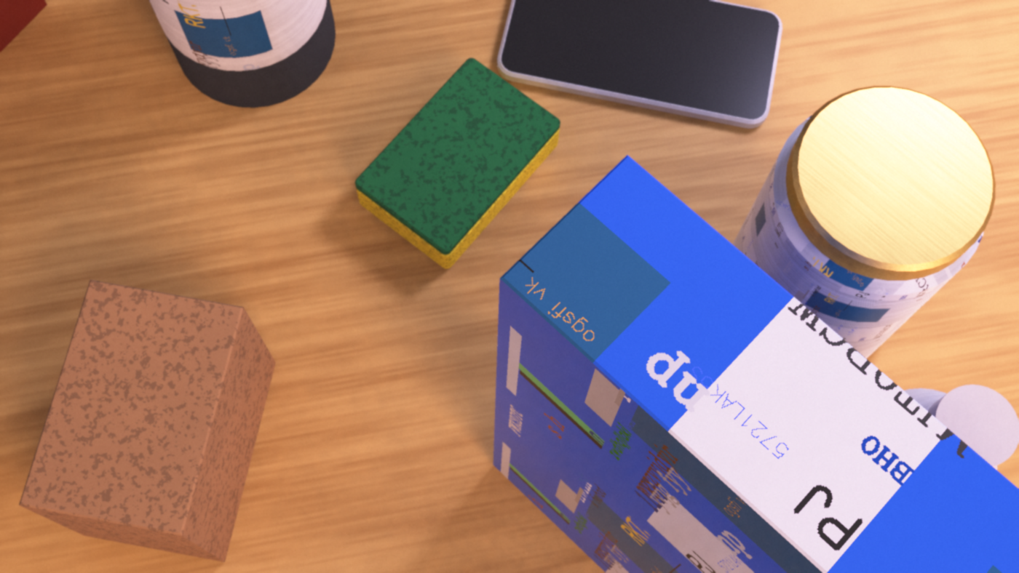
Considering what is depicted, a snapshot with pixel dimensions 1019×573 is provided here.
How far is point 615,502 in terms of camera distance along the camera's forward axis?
0.450 meters

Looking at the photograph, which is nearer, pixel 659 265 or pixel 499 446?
pixel 659 265

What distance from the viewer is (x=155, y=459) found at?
506mm

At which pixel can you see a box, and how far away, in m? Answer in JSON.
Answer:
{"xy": [152, 422], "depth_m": 0.512}

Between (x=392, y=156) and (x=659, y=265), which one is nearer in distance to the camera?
(x=659, y=265)

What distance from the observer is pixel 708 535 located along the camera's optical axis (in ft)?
1.253

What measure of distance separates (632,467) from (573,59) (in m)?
0.328

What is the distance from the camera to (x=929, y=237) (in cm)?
48.1

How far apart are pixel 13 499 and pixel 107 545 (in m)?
0.052

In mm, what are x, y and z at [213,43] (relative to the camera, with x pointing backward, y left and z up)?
(-598, 144, 119)

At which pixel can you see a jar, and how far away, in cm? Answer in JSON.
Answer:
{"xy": [871, 209], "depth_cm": 48.5}

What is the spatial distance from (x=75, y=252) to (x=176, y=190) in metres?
0.060

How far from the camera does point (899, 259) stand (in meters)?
0.478

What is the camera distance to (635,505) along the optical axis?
0.427 metres

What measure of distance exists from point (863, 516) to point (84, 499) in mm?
320

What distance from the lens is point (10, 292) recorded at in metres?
0.623

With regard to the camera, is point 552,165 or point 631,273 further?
point 552,165

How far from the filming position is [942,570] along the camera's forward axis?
321 mm

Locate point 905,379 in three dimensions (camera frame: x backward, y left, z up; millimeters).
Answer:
(-617, -199, -47)
